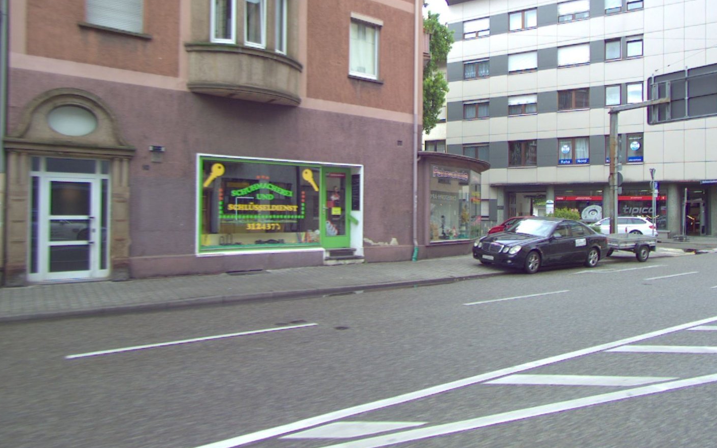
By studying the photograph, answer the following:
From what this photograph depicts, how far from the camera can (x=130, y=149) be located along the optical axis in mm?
10484

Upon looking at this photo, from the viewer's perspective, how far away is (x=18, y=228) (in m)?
9.46

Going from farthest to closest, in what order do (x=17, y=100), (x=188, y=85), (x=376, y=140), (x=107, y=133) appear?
(x=376, y=140), (x=188, y=85), (x=107, y=133), (x=17, y=100)

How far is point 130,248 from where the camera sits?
10.6m

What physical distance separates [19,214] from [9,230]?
1.03 feet

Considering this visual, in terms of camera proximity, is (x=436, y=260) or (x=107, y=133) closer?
(x=107, y=133)

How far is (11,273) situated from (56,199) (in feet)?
5.19

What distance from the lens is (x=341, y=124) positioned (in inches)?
533

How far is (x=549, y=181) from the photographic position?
117ft

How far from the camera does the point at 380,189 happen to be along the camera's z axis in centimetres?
1442

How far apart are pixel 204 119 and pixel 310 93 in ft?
9.51

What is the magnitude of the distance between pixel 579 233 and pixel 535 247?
1.94m

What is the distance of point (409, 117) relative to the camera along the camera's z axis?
1486cm

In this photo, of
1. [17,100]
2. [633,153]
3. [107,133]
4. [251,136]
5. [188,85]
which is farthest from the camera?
[633,153]

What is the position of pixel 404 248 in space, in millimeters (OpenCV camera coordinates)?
(1363, 703, 14867)

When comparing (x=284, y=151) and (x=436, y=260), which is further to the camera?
(x=436, y=260)

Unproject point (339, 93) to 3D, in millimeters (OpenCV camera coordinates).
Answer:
(-529, -3421, 13462)

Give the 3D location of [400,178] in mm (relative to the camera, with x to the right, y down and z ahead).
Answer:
(1246, -1293, 14772)

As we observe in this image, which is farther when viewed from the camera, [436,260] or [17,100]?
[436,260]

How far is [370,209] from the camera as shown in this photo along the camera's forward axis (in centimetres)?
1423

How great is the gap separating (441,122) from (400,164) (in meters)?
29.3

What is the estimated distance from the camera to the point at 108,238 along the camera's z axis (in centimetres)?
1035

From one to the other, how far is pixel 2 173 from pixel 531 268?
12.5 meters
